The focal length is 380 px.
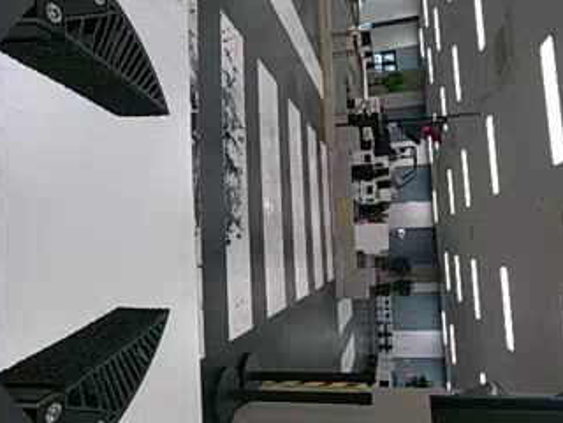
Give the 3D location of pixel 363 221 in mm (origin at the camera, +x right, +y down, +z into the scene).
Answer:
(1966, 232, 9069)

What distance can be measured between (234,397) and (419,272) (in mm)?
12522

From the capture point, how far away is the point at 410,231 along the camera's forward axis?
45.467 feet

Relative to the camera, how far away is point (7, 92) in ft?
1.205

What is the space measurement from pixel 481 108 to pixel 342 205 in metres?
2.992

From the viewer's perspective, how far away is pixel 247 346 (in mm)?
2737

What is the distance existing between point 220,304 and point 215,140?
40.83 inches

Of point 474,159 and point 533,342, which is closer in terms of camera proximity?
point 533,342

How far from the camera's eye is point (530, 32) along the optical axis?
412.4 centimetres

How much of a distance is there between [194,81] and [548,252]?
13.188 ft

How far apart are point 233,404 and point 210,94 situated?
1942 mm

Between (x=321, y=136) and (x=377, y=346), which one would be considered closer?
(x=321, y=136)

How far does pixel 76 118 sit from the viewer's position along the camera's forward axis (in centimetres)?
43.9

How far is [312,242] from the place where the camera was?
4969 millimetres

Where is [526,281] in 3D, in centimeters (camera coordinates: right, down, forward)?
(316.7, 89.9, 473.0)

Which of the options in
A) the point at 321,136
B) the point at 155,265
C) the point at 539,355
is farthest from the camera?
the point at 321,136

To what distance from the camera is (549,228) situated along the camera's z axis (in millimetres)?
3913

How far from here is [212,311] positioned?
7.483 feet

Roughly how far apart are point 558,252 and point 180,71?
434.2 centimetres

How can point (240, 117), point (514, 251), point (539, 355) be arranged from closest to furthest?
point (240, 117), point (539, 355), point (514, 251)

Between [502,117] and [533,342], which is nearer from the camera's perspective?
[533,342]

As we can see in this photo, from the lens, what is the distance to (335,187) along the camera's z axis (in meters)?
7.040

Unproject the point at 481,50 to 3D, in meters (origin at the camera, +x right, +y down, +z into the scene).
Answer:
(3.359, -2.712, 6.192)
